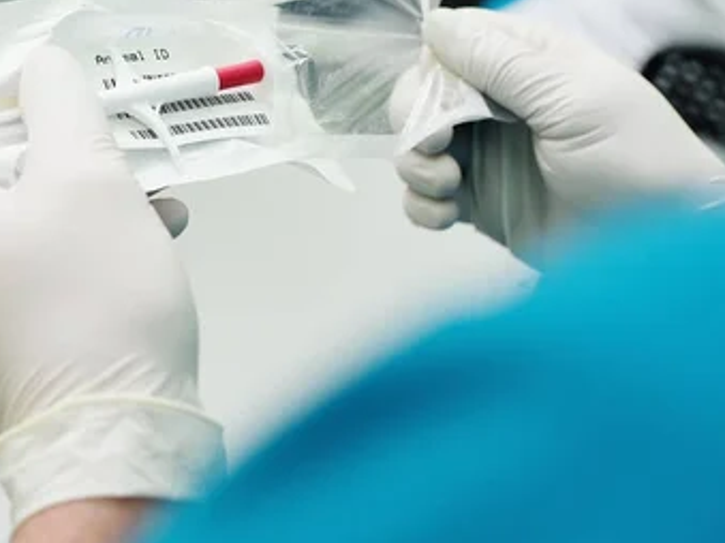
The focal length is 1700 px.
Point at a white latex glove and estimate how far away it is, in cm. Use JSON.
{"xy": [56, 304], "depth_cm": 57.3}
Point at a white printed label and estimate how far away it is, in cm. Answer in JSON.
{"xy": [182, 112], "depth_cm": 63.3}
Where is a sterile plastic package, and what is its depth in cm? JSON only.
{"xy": [178, 37], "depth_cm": 65.1}
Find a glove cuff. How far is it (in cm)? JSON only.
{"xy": [108, 454], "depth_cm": 54.0}
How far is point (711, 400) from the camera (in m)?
0.375
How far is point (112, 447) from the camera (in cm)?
54.1
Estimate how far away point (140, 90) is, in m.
0.626
